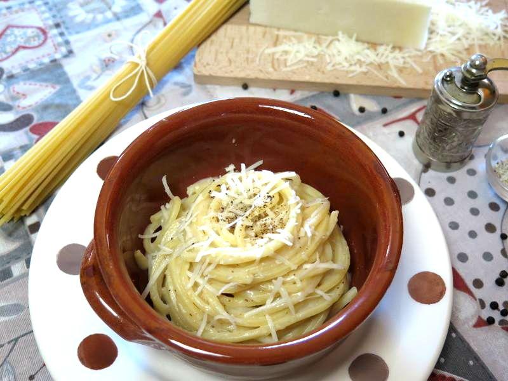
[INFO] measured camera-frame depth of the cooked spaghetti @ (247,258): 0.365 metres
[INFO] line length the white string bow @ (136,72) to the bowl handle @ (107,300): 0.214 metres
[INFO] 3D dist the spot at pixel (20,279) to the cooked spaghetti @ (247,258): 0.149 metres
